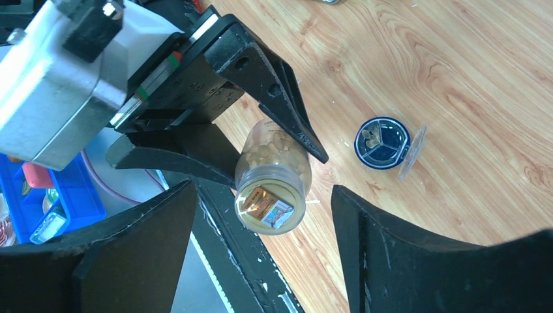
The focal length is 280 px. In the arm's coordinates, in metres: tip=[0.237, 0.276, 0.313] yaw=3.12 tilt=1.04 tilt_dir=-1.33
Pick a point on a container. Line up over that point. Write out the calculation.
Container: pixel (273, 167)
Spot straight below the gripper: (263, 188)
Gap right in the image ≈ 0.001 m
Gap up in the image ≈ 0.012 m
Image right, in the arm's axes = (cos(yaw), sin(yaw)) = (cos(3.12), sin(3.12)) = (-1.000, 0.022)
Image up, in the arm's axes = (-sin(yaw), cos(yaw)) = (-0.022, -1.000)
Move = gap right × image right + gap up × image up = 0.001 × (-1.000, 0.022) + 0.012 × (-0.022, -1.000) = (-0.001, -0.012) m
Target = tip + move = (0.237, 0.276) + (-0.001, -0.012) = (0.236, 0.264) m
Length of the move = √((-0.001)² + (-0.012)²) = 0.012 m
Lined up already (within 0.02 m)? 0.012 < 0.02, so yes
